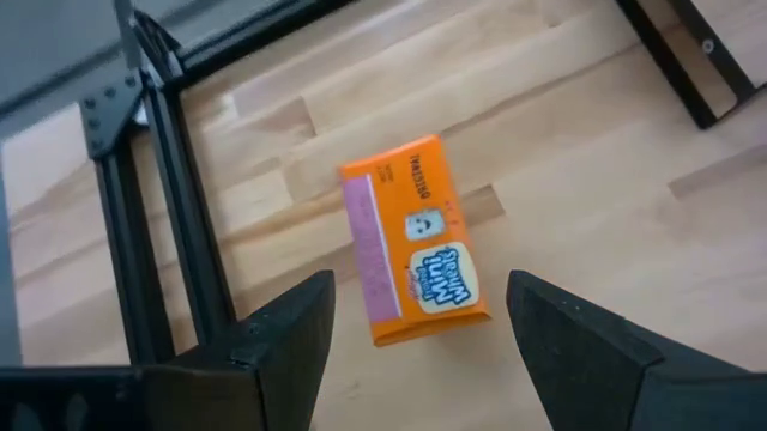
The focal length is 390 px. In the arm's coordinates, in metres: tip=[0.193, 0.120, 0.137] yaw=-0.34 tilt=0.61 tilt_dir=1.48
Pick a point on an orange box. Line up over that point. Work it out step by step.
Orange box: pixel (414, 258)
Going straight down, the gripper lands at: (430, 292)
Offset right in the image ≈ -0.005 m
Offset up in the image ≈ 0.012 m
Image right, in the arm's axes = (cos(yaw), sin(yaw)) = (cos(-0.34), sin(-0.34)) = (0.943, -0.333)
Image up, in the arm's axes = (-sin(yaw), cos(yaw)) = (0.333, 0.943)
Move = offset right · image right + offset up · image up = -0.005 · (0.943, -0.333) + 0.012 · (0.333, 0.943) = (-0.001, 0.013) m
Target = tip + move = (0.193, 0.120) + (-0.001, 0.013) = (0.192, 0.133) m
Distance to move = √((-0.001)² + 0.013²) = 0.013 m
Lined up already (within 0.02 m)? 0.013 < 0.02, so yes
